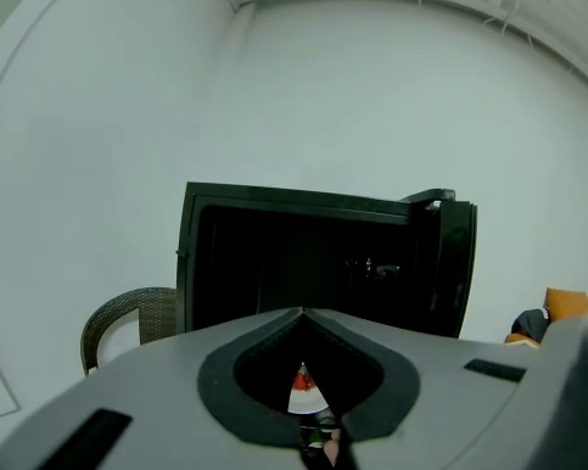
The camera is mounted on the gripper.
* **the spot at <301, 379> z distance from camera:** 33 centimeters
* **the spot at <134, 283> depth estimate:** 65 centimeters
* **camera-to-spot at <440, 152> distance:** 66 centimeters
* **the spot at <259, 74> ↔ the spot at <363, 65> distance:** 57 centimeters
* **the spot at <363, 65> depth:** 70 centimeters
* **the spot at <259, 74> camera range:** 80 centimeters
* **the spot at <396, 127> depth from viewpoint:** 69 centimeters
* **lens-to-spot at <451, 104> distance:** 62 centimeters
